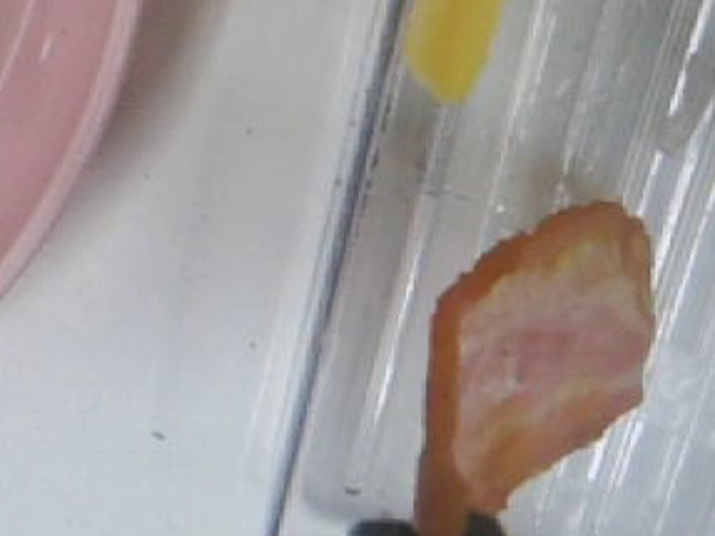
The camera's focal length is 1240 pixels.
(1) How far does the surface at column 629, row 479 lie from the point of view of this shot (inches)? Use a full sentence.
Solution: In camera coordinates, the surface at column 629, row 479 has a depth of 8.9 in.
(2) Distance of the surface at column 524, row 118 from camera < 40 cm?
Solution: Yes.
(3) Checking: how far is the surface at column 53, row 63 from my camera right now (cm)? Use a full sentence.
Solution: Looking through the camera, the surface at column 53, row 63 is about 18.8 cm away.
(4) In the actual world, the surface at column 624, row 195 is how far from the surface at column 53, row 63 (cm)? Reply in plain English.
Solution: Straight-line distance, the surface at column 624, row 195 to the surface at column 53, row 63: 9.4 cm.
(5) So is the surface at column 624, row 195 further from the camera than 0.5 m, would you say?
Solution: No.
